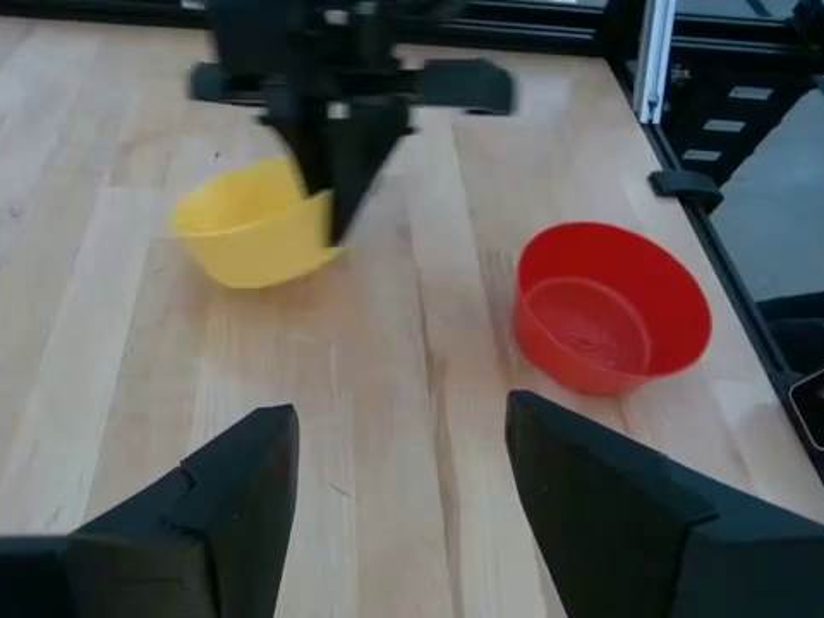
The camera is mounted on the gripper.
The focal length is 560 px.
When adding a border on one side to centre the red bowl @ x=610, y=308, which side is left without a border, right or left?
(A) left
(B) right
A
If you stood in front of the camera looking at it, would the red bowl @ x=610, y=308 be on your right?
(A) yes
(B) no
B
